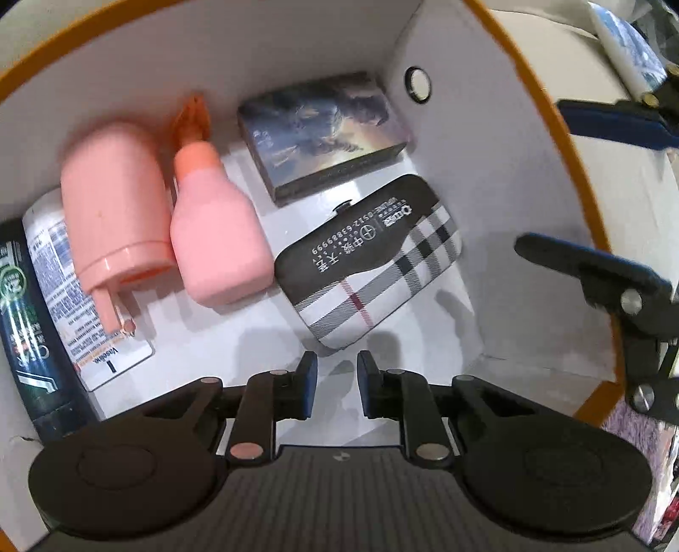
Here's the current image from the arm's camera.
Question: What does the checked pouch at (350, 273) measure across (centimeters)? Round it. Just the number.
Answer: 6

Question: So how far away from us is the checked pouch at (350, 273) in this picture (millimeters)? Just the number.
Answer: 151

